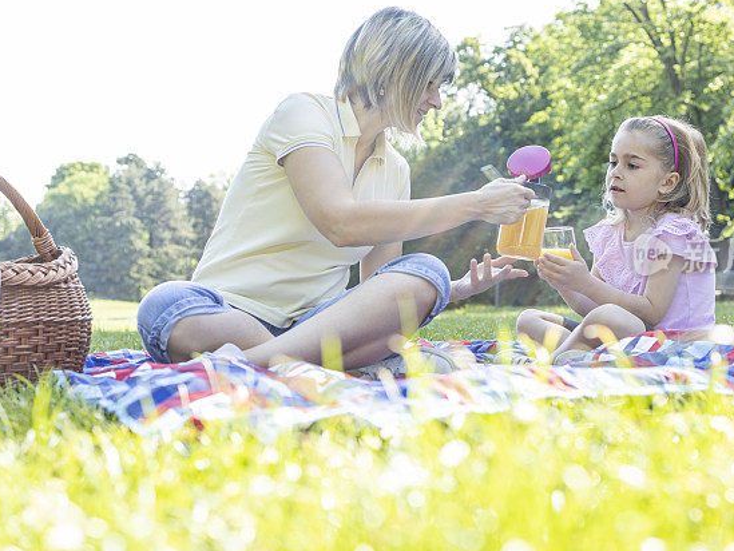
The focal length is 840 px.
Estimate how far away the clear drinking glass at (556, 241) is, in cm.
309.8
